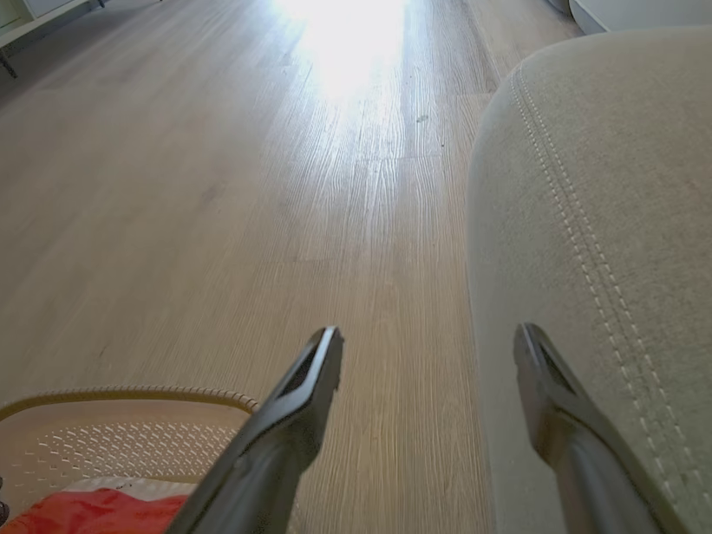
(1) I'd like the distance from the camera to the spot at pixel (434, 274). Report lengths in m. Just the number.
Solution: 0.65
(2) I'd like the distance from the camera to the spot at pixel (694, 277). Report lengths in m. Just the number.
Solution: 0.14
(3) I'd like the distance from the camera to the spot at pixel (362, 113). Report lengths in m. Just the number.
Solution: 1.05
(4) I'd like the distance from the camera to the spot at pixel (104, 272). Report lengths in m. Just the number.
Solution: 0.77
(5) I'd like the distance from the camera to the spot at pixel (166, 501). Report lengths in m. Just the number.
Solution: 0.44
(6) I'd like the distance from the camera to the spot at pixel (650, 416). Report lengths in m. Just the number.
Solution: 0.13
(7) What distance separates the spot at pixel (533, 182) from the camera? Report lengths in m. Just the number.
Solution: 0.25
